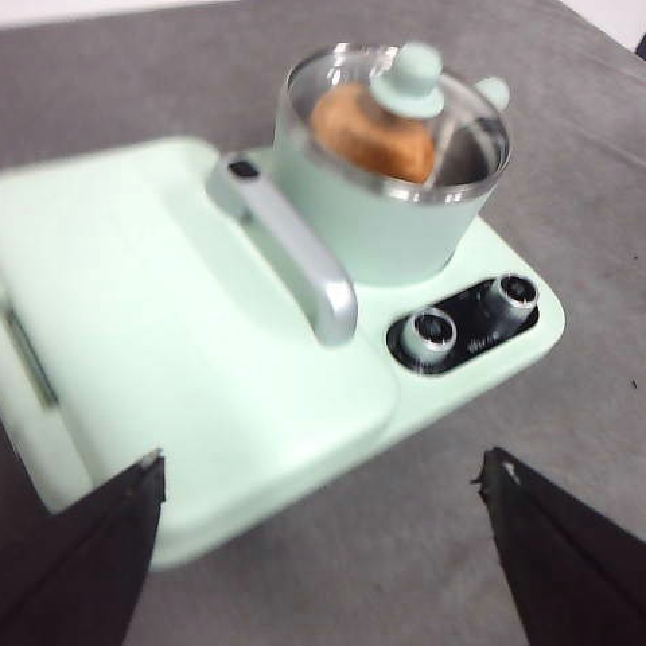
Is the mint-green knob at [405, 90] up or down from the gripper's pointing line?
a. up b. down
a
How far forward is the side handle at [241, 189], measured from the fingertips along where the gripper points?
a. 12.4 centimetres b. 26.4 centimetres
b
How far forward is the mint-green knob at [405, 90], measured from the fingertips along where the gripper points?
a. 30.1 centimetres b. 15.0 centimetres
a
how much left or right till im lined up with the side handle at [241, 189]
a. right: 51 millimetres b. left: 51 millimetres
b
